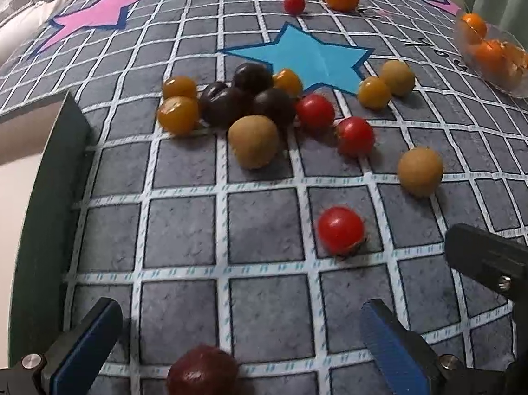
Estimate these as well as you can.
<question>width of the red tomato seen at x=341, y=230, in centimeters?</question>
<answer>about 2.1cm</answer>
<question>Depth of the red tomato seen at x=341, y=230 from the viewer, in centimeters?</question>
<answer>about 11.3cm</answer>
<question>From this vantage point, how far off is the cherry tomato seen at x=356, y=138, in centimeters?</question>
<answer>about 13.4cm</answer>
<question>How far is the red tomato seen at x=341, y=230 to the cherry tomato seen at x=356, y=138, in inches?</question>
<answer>about 2.1in</answer>
